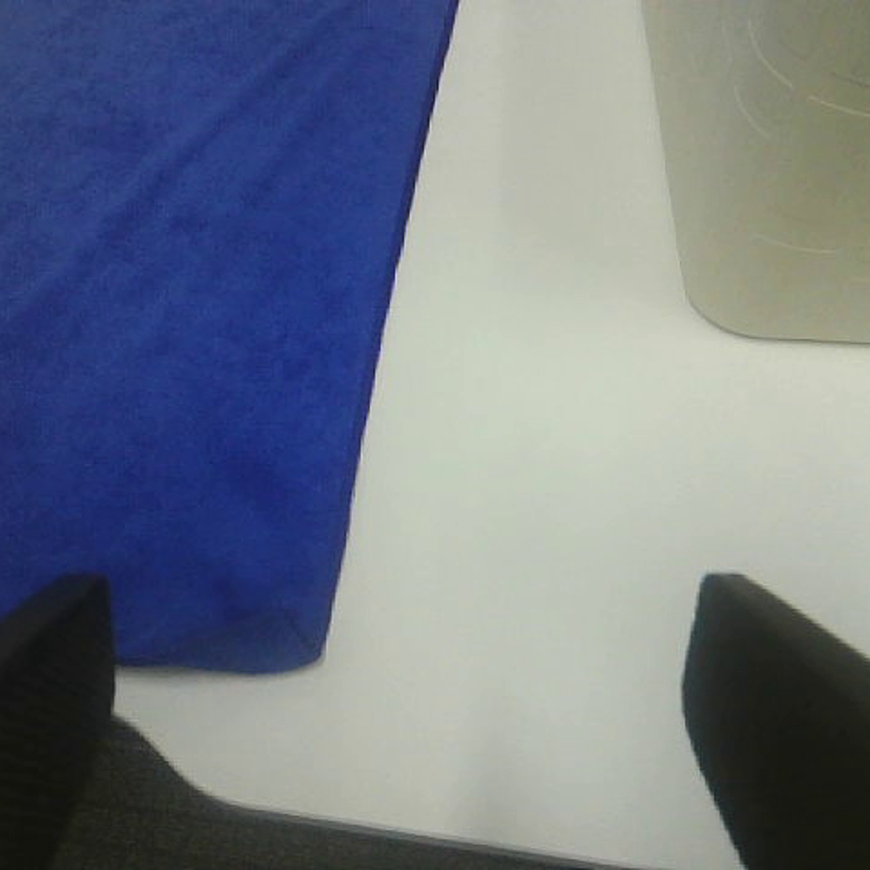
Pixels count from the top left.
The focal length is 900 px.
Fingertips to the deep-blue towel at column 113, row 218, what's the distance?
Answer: 15.0 in
